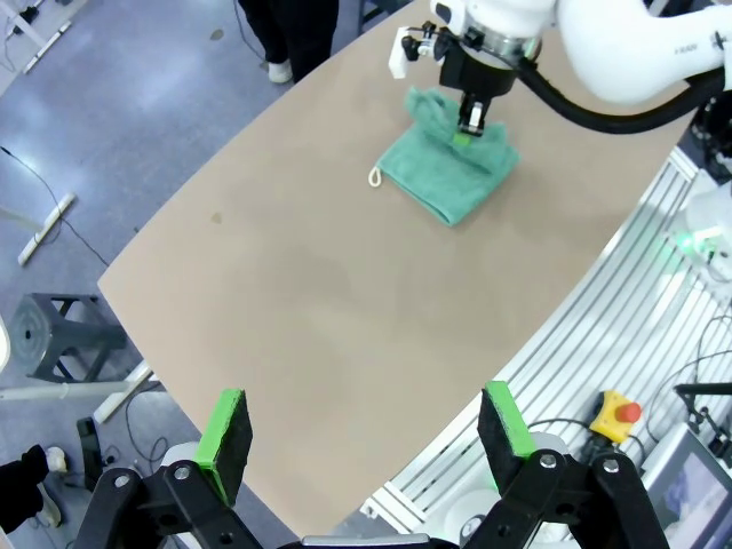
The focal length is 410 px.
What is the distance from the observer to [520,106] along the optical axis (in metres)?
0.667

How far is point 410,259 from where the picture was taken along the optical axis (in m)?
0.633

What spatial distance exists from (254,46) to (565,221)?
1817mm

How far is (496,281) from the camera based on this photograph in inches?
24.23

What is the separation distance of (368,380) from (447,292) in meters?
0.177

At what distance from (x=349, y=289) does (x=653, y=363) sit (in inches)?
25.11

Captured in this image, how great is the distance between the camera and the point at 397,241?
25.17 inches

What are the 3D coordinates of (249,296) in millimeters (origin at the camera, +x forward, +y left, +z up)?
(642, 183, -25)

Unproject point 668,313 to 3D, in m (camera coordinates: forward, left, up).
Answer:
(0.711, -0.640, -0.069)

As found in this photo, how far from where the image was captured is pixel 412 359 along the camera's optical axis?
60.5cm

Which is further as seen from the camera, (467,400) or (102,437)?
(102,437)

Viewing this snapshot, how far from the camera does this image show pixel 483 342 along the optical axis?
1.972 ft

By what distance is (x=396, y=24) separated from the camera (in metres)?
0.724

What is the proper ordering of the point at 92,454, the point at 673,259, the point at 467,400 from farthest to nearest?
the point at 92,454
the point at 673,259
the point at 467,400

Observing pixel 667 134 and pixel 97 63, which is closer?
pixel 667 134

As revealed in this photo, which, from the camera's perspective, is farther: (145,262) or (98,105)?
(98,105)

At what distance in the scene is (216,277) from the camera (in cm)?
65.3

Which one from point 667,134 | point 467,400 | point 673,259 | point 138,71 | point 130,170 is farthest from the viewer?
point 138,71

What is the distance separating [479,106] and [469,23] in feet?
0.375

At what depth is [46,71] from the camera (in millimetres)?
1968

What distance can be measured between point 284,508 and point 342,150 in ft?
1.940

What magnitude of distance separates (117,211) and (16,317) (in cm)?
71.3

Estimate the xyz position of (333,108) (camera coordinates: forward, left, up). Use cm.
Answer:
(69.4, 5.7, 30.8)
